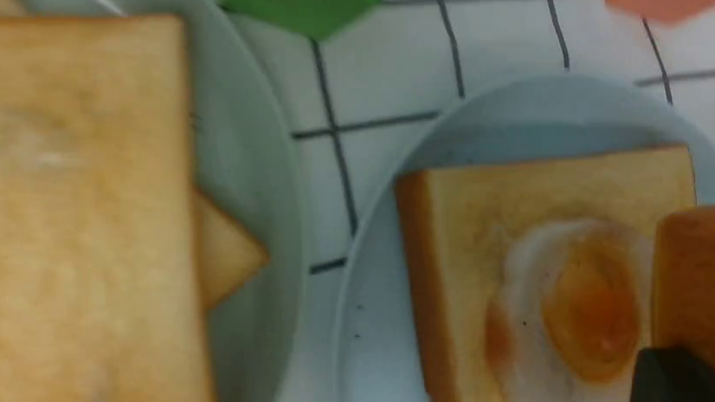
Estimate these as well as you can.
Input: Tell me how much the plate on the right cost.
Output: Can't tell from the photo.
Input: If I drew a straight line from point column 694, row 190 to the egg seen at column 571, row 318, how long would it be? Reply in plain English.
Output: The egg seen at column 571, row 318 lies at a distance from point column 694, row 190 of about 79 mm.
Input: Camera distance of the egg seen at column 571, row 318? Reply in plain English.
Output: The egg seen at column 571, row 318 appears at a camera distance of 236 mm.
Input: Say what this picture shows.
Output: Slices of bread or toast on two plates, one topped with a fried egg, seen from above on a white cloth with dark grid lines.
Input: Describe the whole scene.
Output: Two pale plates sit on a white surface with a dark grid pattern. The left plate holds overlapping slices of bread or toast, while the right one holds a thick slice with a fried egg on it. A green shape and a reddish one are partly visible along the top edge, and a brown object with something black below it is at the right edge.
